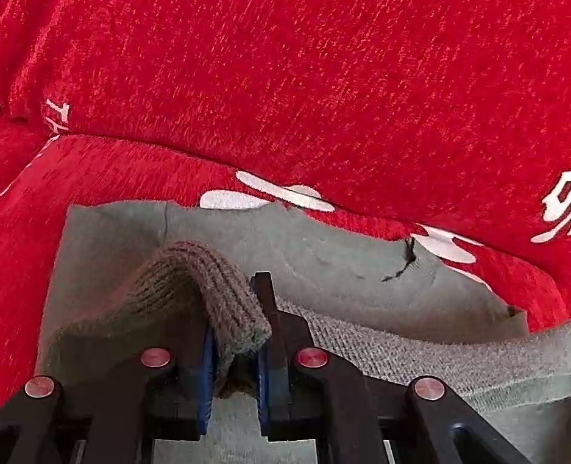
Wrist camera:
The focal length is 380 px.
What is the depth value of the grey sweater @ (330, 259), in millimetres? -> 317 mm
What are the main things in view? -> grey garment, red plush fabric, black gripper
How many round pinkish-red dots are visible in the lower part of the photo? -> There are four round pinkish-red dots.
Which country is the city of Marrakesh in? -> Marrakesh is in Morocco.
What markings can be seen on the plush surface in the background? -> white curved shapes
